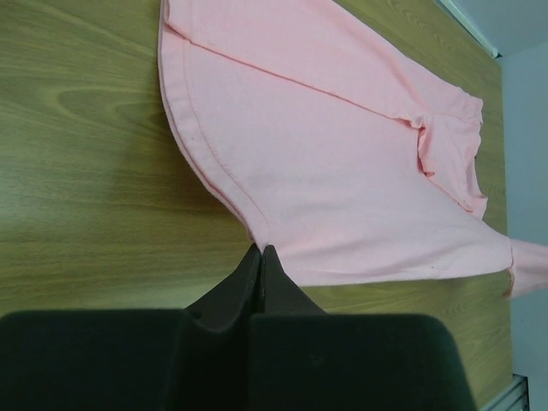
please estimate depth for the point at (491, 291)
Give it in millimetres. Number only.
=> 662
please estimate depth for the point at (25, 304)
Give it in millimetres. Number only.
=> 193
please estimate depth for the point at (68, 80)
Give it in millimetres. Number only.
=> 212
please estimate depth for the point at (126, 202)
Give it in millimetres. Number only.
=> 231
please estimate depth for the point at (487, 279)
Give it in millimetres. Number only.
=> 649
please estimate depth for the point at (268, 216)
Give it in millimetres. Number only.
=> 293
